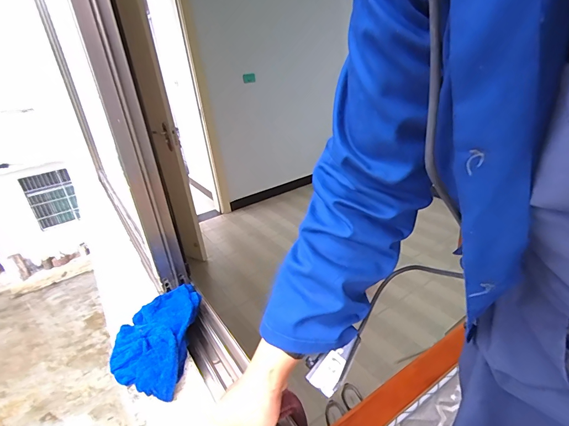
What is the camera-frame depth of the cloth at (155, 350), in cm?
57.6
